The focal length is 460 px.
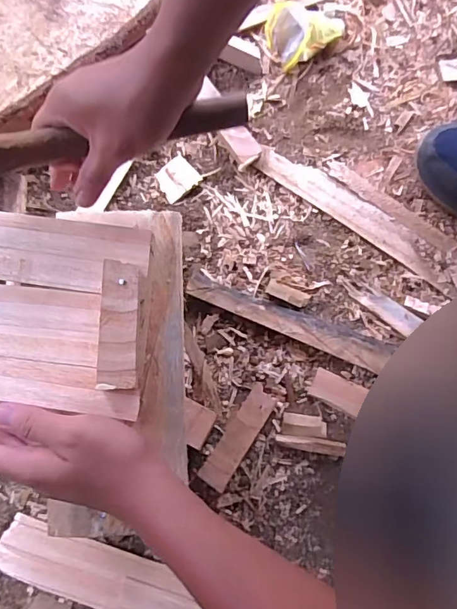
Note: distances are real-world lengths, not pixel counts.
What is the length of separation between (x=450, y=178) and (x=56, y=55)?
18.01 inches

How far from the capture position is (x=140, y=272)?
0.37m

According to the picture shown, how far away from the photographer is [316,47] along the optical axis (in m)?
0.55

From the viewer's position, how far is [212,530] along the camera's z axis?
29.8 centimetres

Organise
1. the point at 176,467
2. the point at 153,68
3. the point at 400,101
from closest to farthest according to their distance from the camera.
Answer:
the point at 153,68 < the point at 176,467 < the point at 400,101

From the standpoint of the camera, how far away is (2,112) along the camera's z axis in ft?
1.54

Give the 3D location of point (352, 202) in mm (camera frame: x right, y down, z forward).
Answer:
(145, -122, 543)

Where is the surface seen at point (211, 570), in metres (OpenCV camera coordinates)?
(-0.011, 0.156, 0.284)

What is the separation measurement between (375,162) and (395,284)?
5.91 inches

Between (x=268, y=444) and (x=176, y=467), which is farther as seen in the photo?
(x=268, y=444)

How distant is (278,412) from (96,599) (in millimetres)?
259

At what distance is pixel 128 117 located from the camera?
29.3 cm

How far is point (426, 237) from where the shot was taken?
538 mm

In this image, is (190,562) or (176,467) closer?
(190,562)

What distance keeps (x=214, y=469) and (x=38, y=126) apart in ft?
1.20

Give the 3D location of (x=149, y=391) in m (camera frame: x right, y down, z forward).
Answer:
(-0.068, 0.073, 0.396)

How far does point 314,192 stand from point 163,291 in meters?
0.24

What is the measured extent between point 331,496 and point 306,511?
0.03m

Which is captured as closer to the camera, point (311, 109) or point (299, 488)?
point (299, 488)

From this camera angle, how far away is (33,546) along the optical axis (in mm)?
476

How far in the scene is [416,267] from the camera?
532mm

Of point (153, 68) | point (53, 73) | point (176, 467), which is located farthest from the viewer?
point (53, 73)

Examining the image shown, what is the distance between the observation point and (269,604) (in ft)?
0.91
